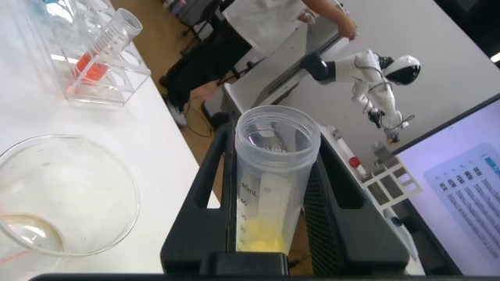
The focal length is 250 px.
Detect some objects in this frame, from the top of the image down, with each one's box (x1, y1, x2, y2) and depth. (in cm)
1. tube with red liquid: [74, 8, 142, 83]; 29.0 cm
2. white humanoid robot: [300, 50, 420, 143]; 161.4 cm
3. large display screen: [398, 100, 500, 276]; 225.0 cm
4. white rack: [321, 126, 423, 212]; 163.9 cm
5. red cap: [349, 156, 361, 169]; 183.9 cm

